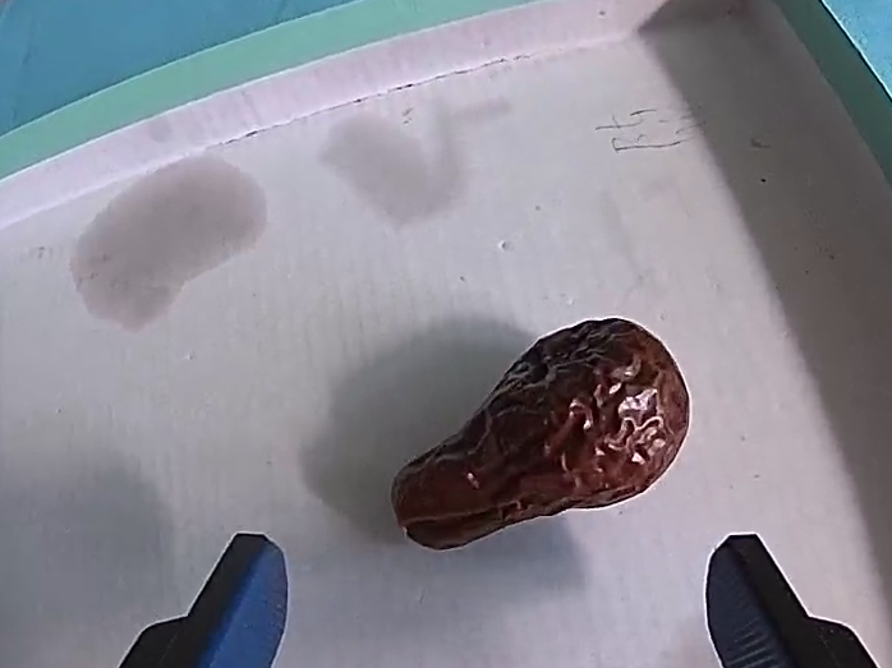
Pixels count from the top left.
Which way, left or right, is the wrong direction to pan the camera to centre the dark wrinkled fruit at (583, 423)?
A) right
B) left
B
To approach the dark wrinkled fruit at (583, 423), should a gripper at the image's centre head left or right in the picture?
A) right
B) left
A
